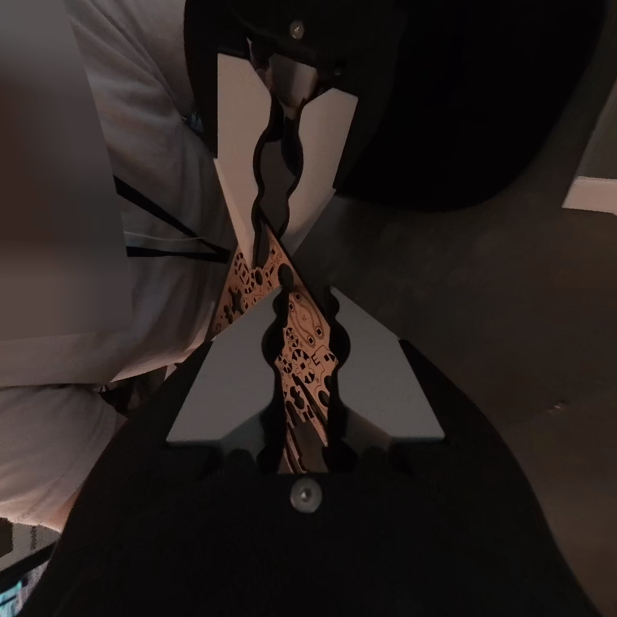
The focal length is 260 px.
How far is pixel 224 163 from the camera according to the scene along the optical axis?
0.444 feet

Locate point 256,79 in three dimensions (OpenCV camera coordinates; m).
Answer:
(-0.023, -0.102, 0.119)

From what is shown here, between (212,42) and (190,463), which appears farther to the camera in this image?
(212,42)

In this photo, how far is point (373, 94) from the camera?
12.4cm

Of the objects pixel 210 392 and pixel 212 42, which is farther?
pixel 212 42

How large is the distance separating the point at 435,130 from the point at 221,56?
117mm

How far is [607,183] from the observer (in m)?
0.10

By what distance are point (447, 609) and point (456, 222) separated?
6.58 inches

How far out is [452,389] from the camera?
7.6cm

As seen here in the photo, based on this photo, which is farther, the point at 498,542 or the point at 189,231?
the point at 189,231

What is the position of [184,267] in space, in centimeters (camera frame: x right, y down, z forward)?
(-15.3, -5.0, 32.9)

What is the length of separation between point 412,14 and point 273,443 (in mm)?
313

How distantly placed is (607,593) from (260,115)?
266 mm

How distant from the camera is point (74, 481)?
23.0 cm

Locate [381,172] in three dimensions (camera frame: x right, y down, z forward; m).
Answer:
(0.047, -0.088, 0.173)

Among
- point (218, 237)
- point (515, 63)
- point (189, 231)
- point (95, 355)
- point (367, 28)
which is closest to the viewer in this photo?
point (367, 28)

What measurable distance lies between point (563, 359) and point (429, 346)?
60 millimetres

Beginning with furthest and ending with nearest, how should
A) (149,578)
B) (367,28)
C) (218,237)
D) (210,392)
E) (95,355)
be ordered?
(218,237), (95,355), (367,28), (210,392), (149,578)

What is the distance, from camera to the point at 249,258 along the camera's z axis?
6.55 inches

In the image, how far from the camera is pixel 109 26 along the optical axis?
225 millimetres

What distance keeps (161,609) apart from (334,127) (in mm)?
164

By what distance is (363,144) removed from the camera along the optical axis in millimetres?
134

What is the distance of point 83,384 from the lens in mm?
272
